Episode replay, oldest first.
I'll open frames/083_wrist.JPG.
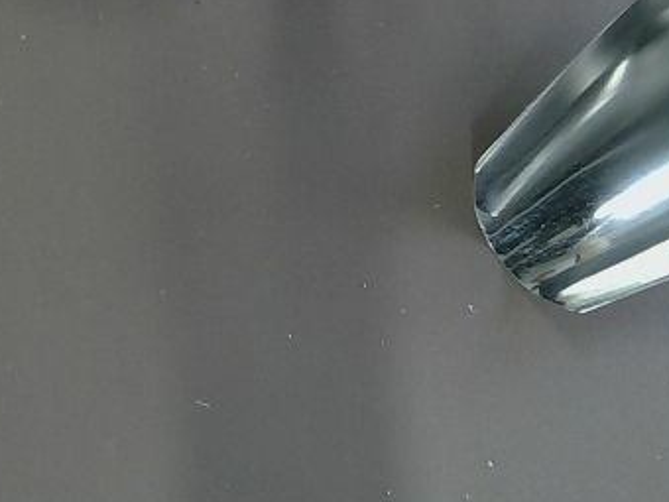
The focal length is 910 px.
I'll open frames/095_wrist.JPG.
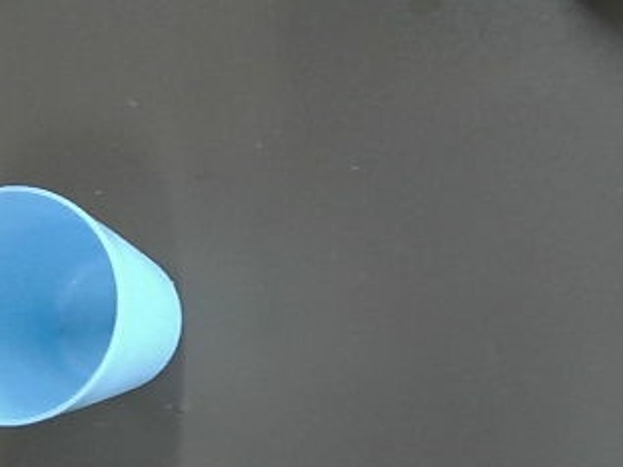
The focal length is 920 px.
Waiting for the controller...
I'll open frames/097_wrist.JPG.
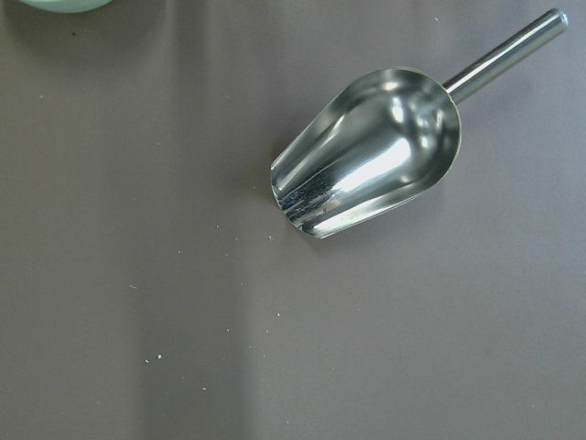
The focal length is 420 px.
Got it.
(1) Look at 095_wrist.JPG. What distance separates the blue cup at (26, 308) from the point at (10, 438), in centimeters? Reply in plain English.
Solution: I get 5.7 centimeters.
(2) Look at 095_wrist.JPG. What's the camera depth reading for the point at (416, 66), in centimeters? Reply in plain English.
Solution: Around 37.0 centimeters.
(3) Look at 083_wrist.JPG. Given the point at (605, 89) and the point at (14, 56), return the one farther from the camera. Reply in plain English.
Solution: It would be the point at (14, 56).
